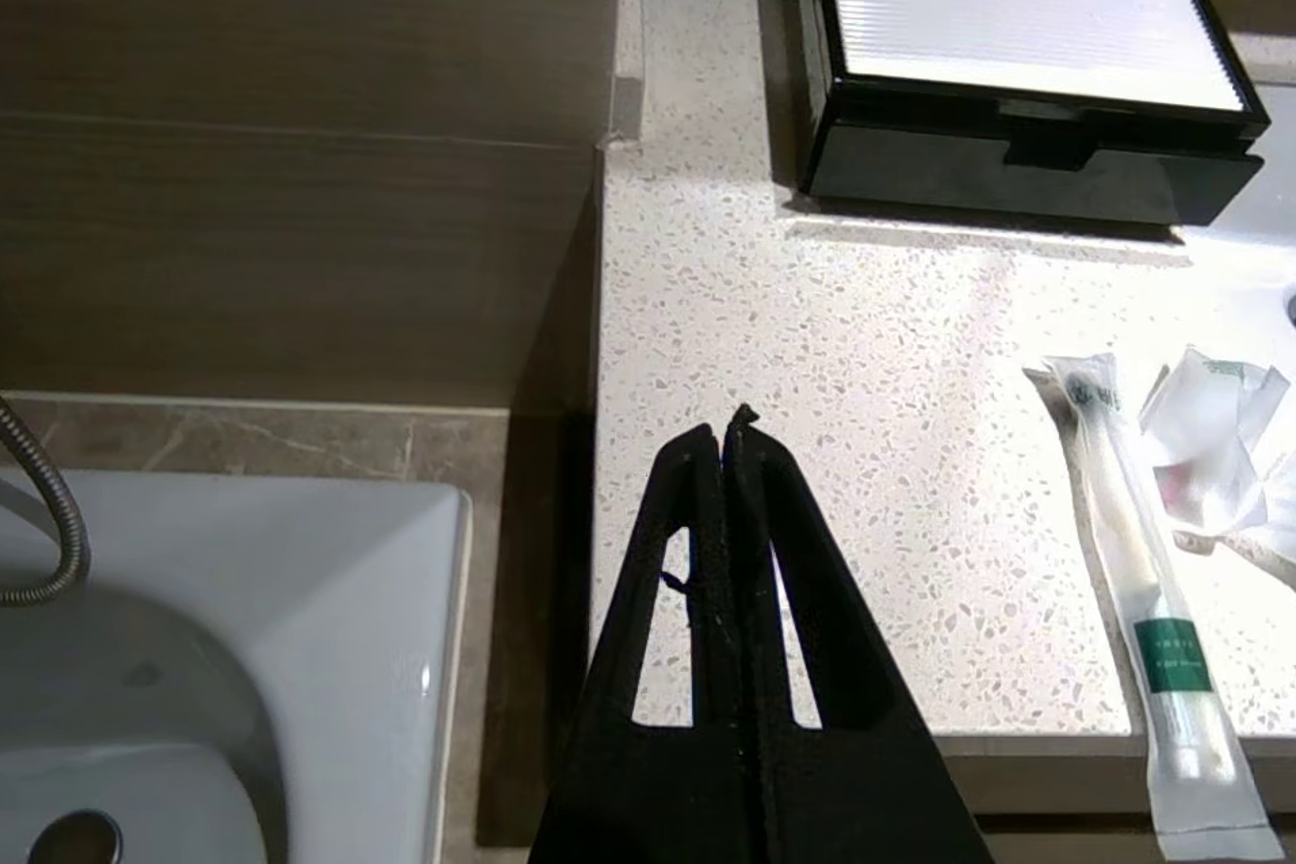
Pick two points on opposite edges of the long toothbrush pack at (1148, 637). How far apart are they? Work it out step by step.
Real size ~ 21.1 cm
Endpoints: (1053, 359), (1225, 860)
Apparent size = sqrt((1225 - 1053)**2 + (860 - 359)**2) = 530 px
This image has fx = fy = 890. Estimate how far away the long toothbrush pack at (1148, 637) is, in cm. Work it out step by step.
Distance = focal length * real size / apparent size = 890 * 21.1 / 530 = 35.4 cm
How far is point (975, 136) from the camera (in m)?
0.407
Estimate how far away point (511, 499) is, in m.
0.647
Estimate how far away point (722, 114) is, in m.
0.482
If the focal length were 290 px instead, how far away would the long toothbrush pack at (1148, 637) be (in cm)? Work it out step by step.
Distance = focal length * real size / apparent size = 290 * 21.1 / 530 = 11.5 cm
